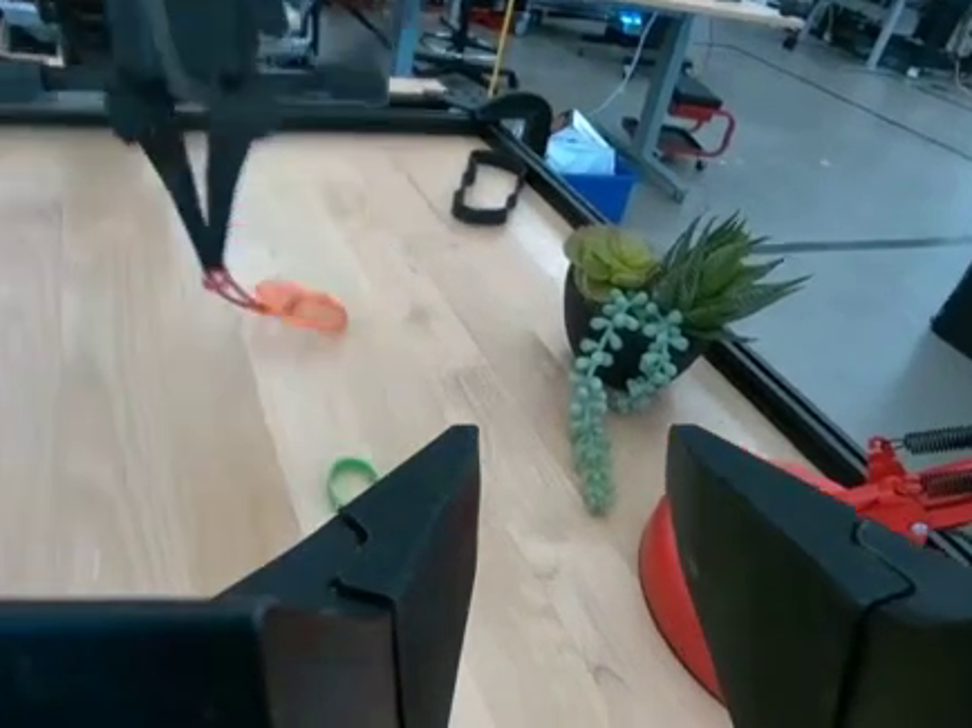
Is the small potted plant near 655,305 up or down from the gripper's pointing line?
In gripper coordinates, pointing straight at the small potted plant near 655,305 requires the gripper to move down.
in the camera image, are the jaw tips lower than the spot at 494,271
Yes.
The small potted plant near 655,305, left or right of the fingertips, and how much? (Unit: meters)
Roughly 0.077 m right for the small potted plant near 655,305.
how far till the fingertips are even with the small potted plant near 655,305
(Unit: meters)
Roughly 0.296 m ahead of the tips.
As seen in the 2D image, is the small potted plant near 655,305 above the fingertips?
Yes.
